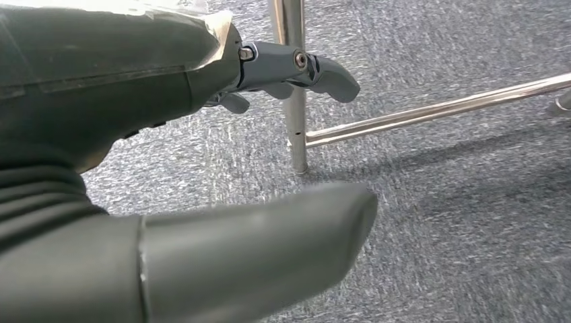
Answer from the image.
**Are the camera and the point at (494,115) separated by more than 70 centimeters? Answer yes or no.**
No

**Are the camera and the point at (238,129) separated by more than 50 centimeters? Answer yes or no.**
No

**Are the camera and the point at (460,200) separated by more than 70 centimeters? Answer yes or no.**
No

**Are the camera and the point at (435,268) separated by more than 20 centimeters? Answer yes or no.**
Yes

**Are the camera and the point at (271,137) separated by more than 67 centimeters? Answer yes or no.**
No

